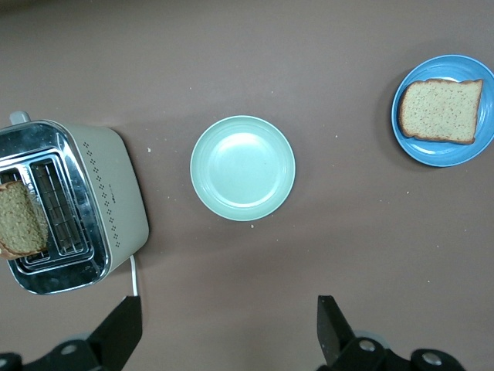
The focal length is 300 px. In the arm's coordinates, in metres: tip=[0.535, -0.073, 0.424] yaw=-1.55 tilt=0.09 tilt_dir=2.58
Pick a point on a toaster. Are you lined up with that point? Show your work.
Toaster: at (74, 169)
Spot straight below the gripper: (255, 184)
Gap right in the image ≈ -0.247 m
Gap up in the image ≈ 0.052 m
Image right, in the arm's axes = (cos(yaw), sin(yaw)) = (cos(-1.55), sin(-1.55)) = (0.021, -1.000)
Image up, in the arm's axes = (-sin(yaw), cos(yaw)) = (1.000, 0.021)
Move = gap right · image right + gap up · image up = -0.247 · (0.021, -1.000) + 0.052 · (1.000, 0.021) = (0.047, 0.248) m
New position = tip + move = (0.535, -0.073) + (0.047, 0.248) = (0.582, 0.175) m
Distance to move = √(0.047² + 0.248²) = 0.252 m
Lined up (within 0.02 m)? 0.252 ≥ 0.02, so no
